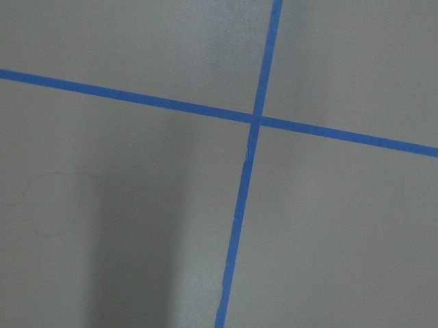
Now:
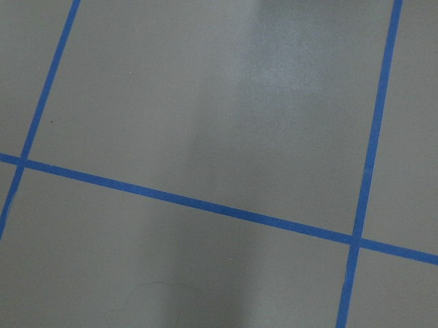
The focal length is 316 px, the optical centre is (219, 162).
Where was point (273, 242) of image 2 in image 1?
[174, 125]
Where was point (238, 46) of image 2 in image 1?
out of view
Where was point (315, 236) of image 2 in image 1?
[216, 116]
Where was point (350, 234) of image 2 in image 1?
[251, 112]
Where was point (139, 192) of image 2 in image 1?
[27, 80]
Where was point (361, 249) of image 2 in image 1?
[261, 127]
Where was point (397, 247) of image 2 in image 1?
[296, 123]
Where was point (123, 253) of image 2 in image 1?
[14, 145]
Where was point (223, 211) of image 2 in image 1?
[120, 96]
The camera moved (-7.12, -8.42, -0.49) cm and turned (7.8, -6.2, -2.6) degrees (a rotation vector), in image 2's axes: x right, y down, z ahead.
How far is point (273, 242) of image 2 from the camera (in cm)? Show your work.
In image 1: (174, 125)
Lens distortion: small
Corrected for the turn = (174, 125) rotated by (-7.8, 6.2, 2.6) degrees = (209, 167)
Shift in y = 167 - 242 = -75 px
Pixels from centre = 167 - 162 = 5 px
Depth = (focal length × move down - pixels from centre × move ahead) / shift = (316 × (-8.42) - 5 × (-0.49)) / (-75) = (-2660.72 - (-2.45)) / (-75) = -2658.27 / (-75) = 35.4 cm
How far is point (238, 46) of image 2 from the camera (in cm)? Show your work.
In image 1: out of view, so can't triangulate
Depth by eye ≈ 39.2 cm
